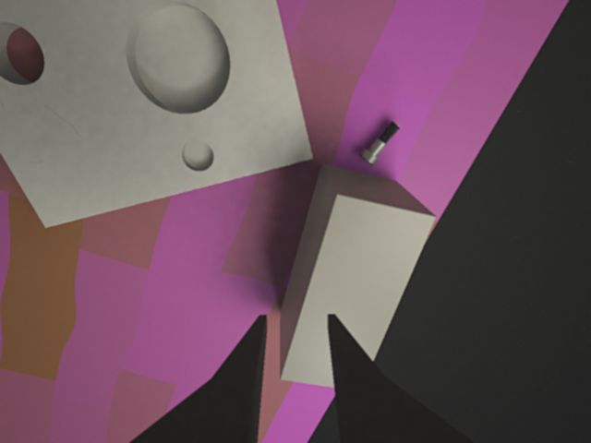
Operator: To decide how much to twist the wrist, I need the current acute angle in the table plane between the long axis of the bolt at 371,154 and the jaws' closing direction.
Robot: Roughly 52°.
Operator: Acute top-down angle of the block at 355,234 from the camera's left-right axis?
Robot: Roughly 76°.
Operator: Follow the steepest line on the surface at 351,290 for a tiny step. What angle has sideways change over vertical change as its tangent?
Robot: Roughly 90°.
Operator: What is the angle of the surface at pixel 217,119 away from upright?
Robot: Roughly 90°.
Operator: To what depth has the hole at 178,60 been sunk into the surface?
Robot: Roughly 1 cm.
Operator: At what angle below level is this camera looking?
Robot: Roughly 67°.
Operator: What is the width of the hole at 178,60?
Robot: Roughly 4 cm.
